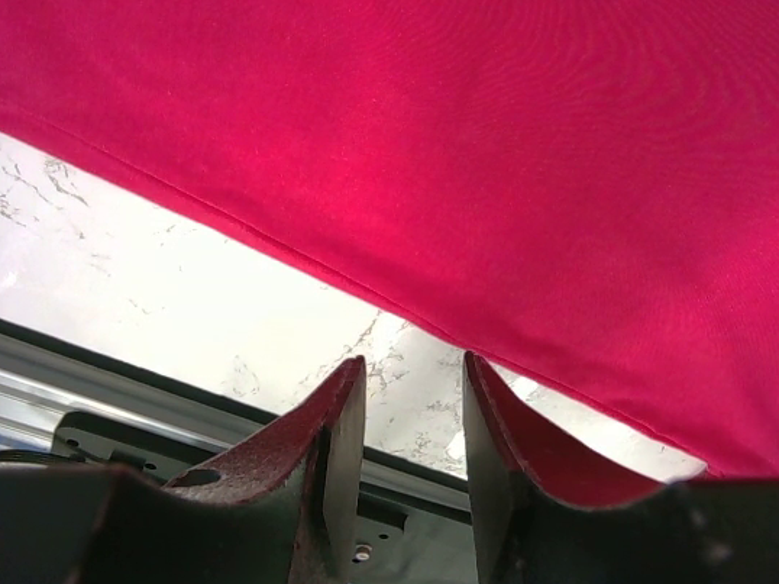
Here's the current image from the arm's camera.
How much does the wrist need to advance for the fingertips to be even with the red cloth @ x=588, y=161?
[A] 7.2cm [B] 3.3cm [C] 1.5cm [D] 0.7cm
A
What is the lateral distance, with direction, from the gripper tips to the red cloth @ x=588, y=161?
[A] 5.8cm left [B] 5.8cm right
B
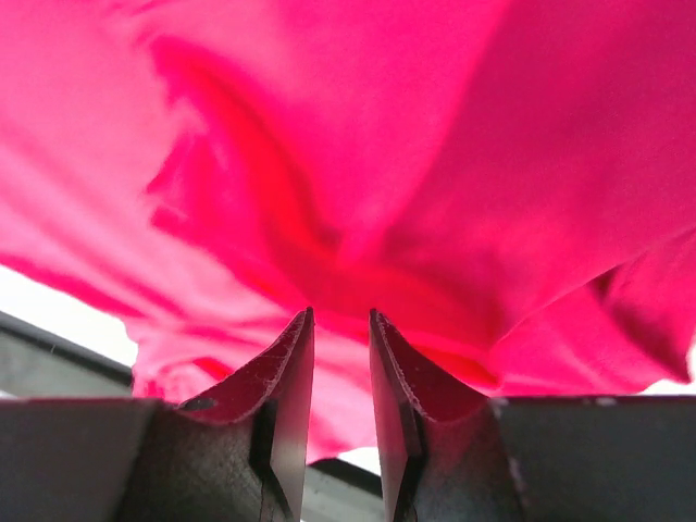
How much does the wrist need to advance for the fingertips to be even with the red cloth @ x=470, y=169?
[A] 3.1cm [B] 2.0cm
A
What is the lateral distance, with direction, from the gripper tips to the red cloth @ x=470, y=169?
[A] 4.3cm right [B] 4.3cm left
A
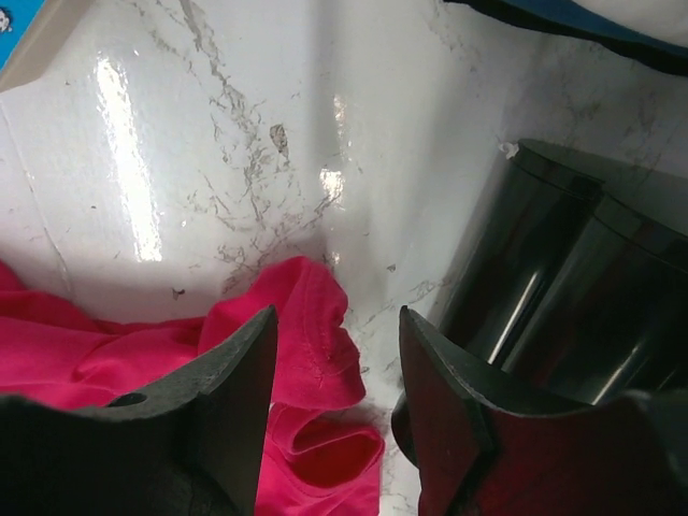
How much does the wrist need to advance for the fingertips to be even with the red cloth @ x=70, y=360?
0.9cm
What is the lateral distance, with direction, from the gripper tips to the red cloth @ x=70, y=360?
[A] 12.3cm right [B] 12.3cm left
B
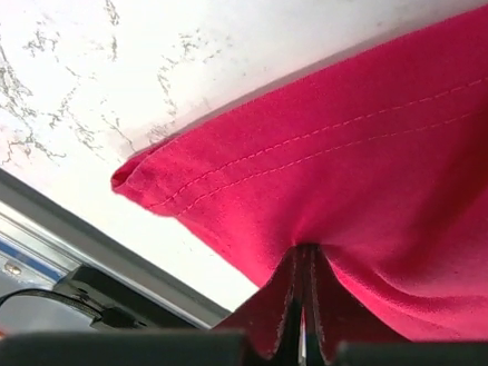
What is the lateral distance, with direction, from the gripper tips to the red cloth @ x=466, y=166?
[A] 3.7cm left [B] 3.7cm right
B
